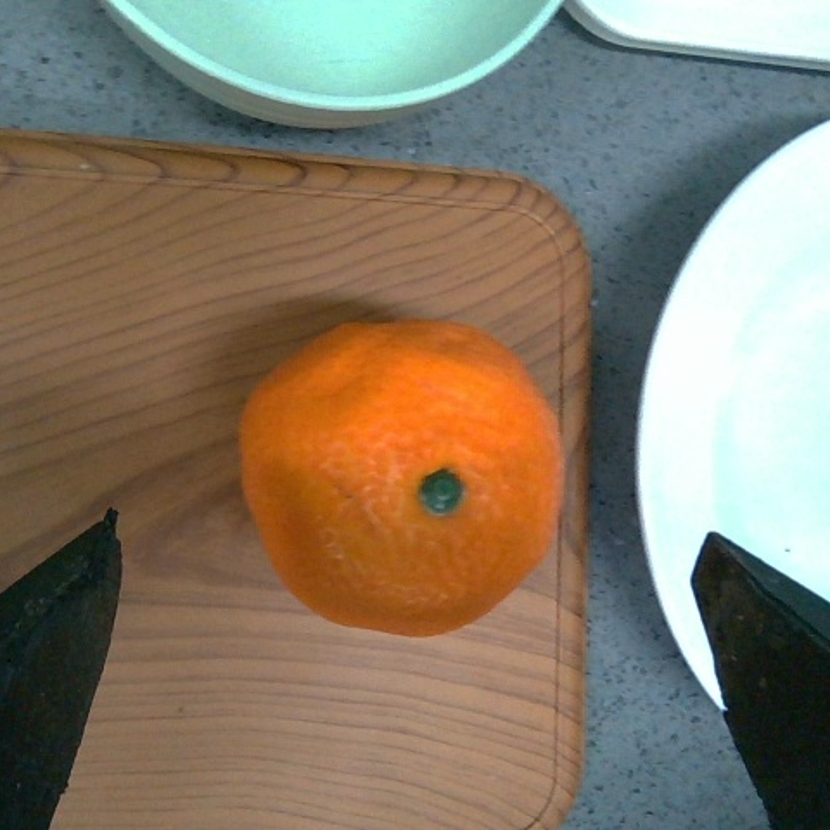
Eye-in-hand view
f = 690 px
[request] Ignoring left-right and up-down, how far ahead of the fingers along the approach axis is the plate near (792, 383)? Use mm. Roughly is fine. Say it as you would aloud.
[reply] one hundred thirty-three millimetres
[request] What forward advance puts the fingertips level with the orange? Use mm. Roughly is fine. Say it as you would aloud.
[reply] twenty-nine millimetres
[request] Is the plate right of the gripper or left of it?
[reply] right
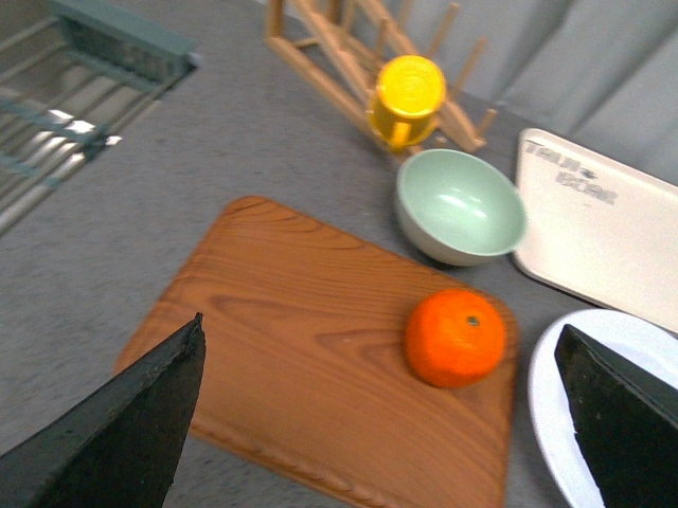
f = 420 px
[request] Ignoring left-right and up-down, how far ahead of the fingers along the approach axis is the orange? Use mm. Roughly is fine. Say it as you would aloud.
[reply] one hundred fifty-seven millimetres
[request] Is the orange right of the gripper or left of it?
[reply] right
